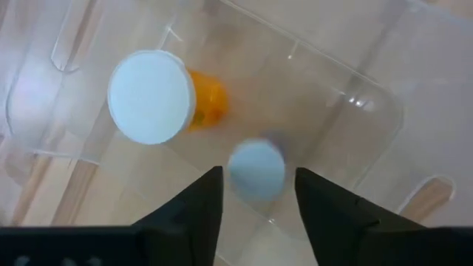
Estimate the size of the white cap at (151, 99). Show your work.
Physical span ~ 4.2 cm
Endpoints: (151, 51), (151, 143)
Apparent span = 143 - 51 = 92 px
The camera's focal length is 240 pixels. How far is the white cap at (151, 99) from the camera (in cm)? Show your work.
Depth = focal length * physical span / apparent span = 240 * 4.2 / 92 = 11.0 cm
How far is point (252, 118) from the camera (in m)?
0.17
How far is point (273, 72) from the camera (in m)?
0.16
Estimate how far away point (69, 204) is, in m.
0.23
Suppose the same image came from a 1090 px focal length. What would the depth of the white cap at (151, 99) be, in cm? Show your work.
Depth = focal length * physical span / apparent span = 1090 * 4.2 / 92 = 49.8 cm
